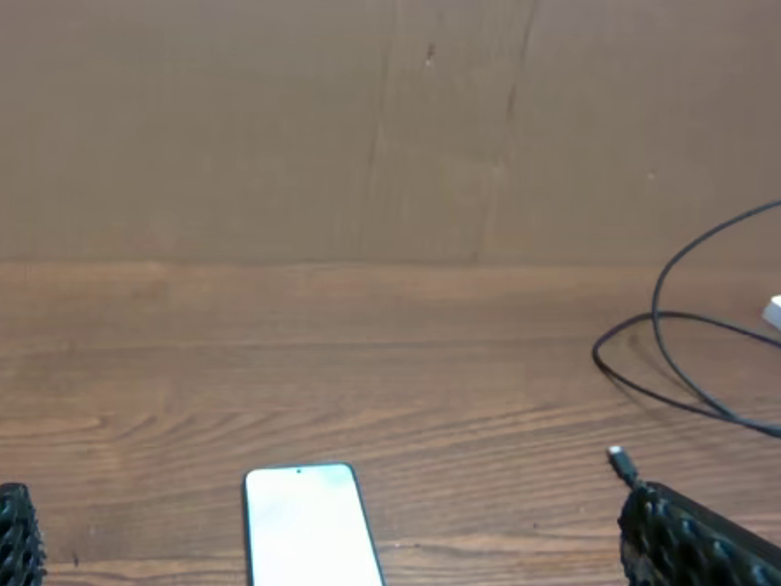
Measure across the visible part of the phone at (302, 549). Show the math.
Real size ≈ 7.7 cm
Opposite edges: (246, 553), (373, 544)
Apparent size = √((373 - 246)² + (553 - 544)²) = 127 px
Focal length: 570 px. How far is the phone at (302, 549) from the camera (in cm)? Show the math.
Depth = focal length · real size / apparent size = 570 · 7.7 / 127 = 34.6 cm
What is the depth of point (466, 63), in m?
0.579
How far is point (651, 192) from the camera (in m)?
0.682
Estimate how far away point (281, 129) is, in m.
0.591
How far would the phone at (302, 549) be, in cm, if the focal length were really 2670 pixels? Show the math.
Depth = focal length · real size / apparent size = 2670 · 7.7 / 127 = 161.9 cm
